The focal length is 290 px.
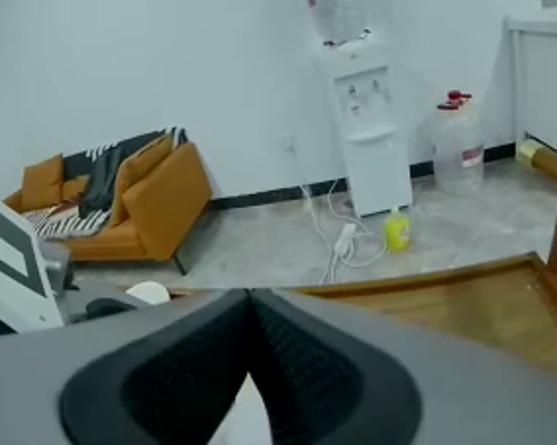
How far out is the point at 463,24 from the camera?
1120 millimetres

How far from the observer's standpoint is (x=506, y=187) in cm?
134.4

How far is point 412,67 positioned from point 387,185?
60.5 centimetres

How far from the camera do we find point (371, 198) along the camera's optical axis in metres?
1.449

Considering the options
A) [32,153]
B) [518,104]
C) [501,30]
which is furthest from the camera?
[32,153]

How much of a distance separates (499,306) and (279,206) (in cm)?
154.3

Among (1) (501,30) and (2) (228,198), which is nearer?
(1) (501,30)

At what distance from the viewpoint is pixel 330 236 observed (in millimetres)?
1482

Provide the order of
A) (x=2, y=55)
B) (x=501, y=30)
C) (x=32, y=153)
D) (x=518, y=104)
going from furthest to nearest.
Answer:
1. (x=32, y=153)
2. (x=2, y=55)
3. (x=518, y=104)
4. (x=501, y=30)

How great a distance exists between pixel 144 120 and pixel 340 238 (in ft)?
4.413

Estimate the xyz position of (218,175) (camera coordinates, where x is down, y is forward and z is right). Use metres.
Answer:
(-0.288, 1.819, -0.374)

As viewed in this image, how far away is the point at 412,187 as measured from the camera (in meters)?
1.584

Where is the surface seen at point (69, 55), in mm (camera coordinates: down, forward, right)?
(-1020, 1436, -1365)

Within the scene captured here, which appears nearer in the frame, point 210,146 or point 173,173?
point 173,173

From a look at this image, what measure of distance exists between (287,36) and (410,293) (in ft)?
4.472

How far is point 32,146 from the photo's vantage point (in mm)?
1874

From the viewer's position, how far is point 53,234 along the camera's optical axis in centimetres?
146.5

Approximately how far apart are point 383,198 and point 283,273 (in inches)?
23.73

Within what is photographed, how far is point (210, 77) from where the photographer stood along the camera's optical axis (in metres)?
1.446

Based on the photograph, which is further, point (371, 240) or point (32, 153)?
point (32, 153)

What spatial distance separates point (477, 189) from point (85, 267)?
235.8 cm

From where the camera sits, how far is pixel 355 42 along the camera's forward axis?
42.98 inches

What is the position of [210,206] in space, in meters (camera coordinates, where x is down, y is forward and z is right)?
(-0.097, 1.963, -0.451)
